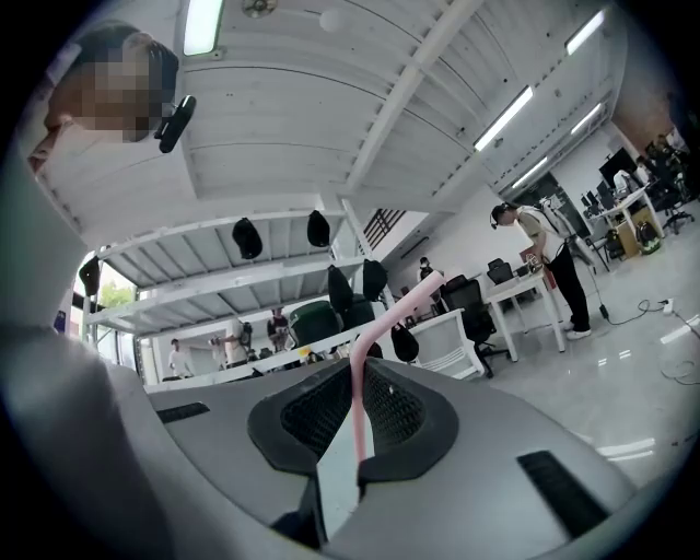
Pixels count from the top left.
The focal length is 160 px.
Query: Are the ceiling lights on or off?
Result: on
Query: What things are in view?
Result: pink straw, gripper, people, desks, chairs, shelves, ceiling lights
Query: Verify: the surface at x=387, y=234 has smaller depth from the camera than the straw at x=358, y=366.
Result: No.
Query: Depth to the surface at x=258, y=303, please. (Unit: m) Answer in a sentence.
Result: The depth is 1.17 m.
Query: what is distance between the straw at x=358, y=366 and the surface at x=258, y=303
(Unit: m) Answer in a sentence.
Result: My estimate is 1.32 m.
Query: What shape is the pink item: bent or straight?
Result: bent
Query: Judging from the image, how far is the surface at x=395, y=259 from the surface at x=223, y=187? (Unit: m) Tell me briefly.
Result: About 5.14 m apart.
